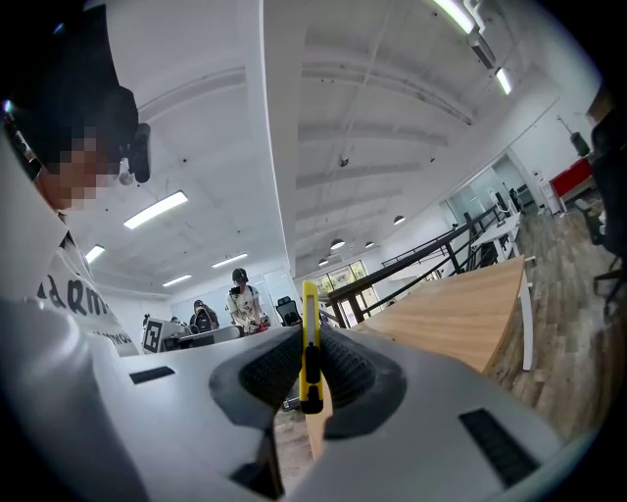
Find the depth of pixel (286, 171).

Around 126 cm

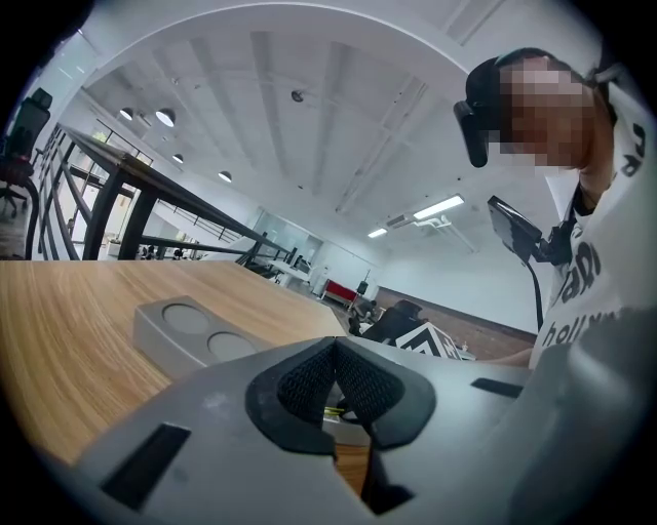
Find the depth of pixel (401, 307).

Around 145 cm

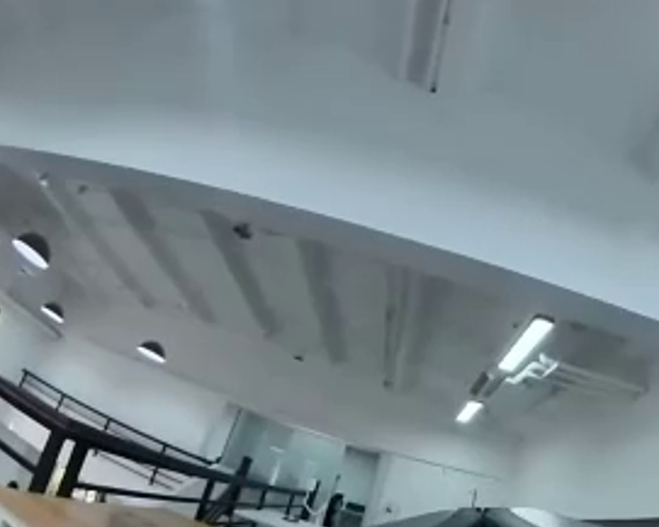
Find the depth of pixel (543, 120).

Around 205 cm

